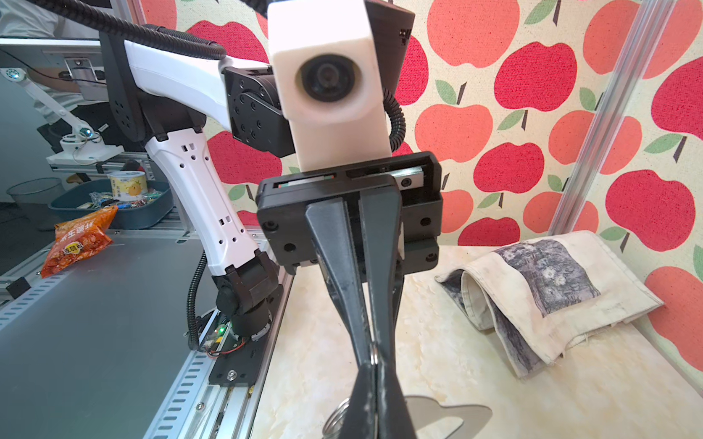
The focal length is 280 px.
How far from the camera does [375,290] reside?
0.352 feet

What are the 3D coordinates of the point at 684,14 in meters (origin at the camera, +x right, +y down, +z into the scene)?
(0.613, -0.350, 0.466)

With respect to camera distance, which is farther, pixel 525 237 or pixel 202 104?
pixel 525 237

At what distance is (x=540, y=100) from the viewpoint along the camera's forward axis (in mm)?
615

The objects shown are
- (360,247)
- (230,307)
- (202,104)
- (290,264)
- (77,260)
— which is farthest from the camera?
(77,260)

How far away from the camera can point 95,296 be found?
0.604 meters

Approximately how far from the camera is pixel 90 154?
1.113 meters

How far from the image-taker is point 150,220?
80.4cm

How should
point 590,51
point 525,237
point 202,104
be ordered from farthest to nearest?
1. point 525,237
2. point 590,51
3. point 202,104

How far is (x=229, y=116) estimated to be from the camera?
250mm

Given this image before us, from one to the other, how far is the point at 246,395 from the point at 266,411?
44 millimetres

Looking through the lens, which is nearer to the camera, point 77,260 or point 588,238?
point 588,238

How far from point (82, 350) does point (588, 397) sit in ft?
2.706

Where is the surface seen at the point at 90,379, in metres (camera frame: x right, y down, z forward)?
(-0.395, 0.228, 0.466)

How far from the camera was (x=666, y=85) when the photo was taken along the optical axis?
50.2cm

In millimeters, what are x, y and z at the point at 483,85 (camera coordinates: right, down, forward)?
(295, -278, 605)

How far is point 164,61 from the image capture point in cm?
28.9

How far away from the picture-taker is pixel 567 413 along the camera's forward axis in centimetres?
40.2

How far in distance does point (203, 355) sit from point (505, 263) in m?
0.574

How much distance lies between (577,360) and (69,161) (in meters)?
1.570

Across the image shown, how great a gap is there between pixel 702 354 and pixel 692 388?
0.199ft

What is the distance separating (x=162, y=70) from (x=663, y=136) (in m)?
0.830

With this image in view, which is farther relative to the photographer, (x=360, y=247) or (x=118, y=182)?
(x=118, y=182)
